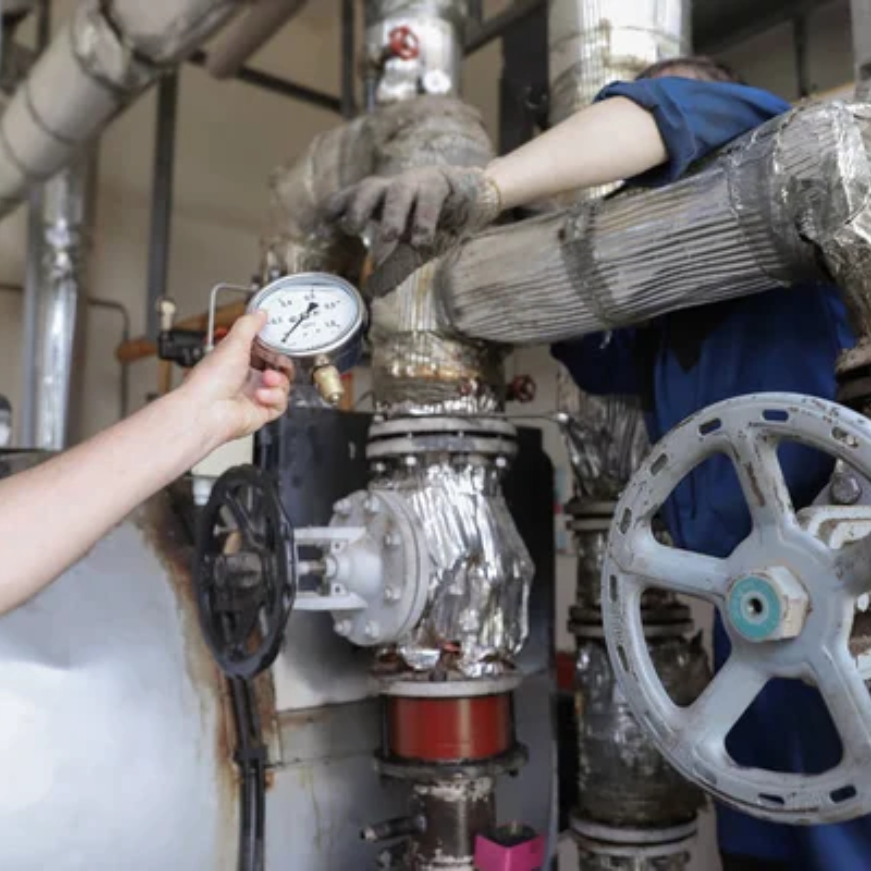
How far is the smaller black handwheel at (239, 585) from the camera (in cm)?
96.0
